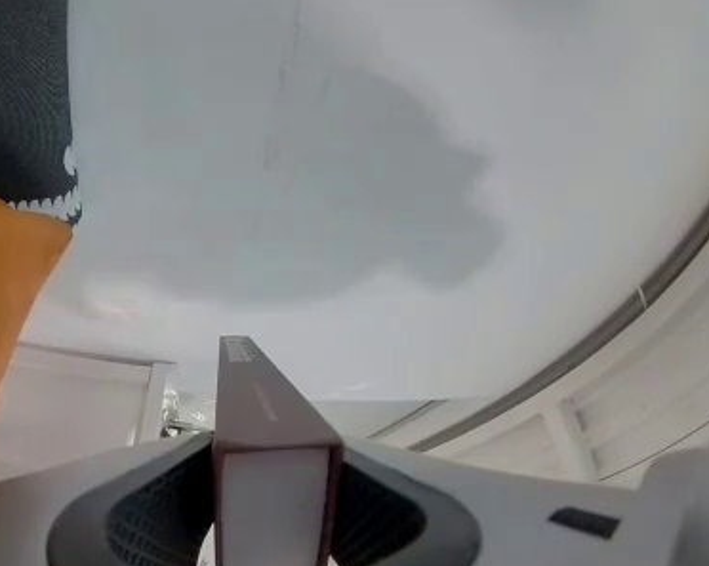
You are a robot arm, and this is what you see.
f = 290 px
> What's the range from the camera to the point at [418, 242]? Give it in centimeters.
Roughly 61.9 centimeters.
> Tell me the distance from the viewpoint to the book located at [271, 545]. Give it in centimeters.
Maybe 6.9 centimeters.
> The point at [193, 193] is how far from the camera? Give it in centimeters.
40.2 centimeters or so.
> Give me the depth of the point at [511, 422]. Give it in centimeters.
The depth is 168.7 centimeters.
> If you stretched a string from the point at [180, 355] straight to the book located at [271, 545], how long would it be? Give it in centimeters.
Close to 81.5 centimeters.
> Checking: how far is the point at [180, 355] from my camera right now? Give it in centimeters.
Roughly 71.5 centimeters from the viewpoint.
> what is the distance from camera to the point at [389, 389] minus the distance to the point at [378, 103]
Give it in centimeters.
82.4 centimeters, approximately.
> The point at [12, 429] — depth? Give it in centimeters.
Roughly 35.8 centimeters.
